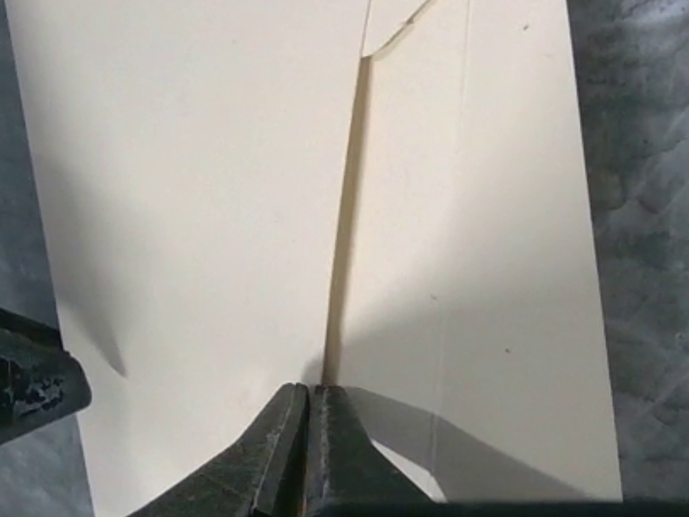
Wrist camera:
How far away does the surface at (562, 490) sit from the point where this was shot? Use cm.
about 12.3 centimetres

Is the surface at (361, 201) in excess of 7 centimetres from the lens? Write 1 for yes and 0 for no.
1

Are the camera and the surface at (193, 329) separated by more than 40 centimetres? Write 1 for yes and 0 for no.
0

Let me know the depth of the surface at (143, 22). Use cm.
about 14.7 centimetres

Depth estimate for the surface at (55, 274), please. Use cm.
about 19.1 centimetres

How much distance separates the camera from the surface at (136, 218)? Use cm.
about 16.6 centimetres

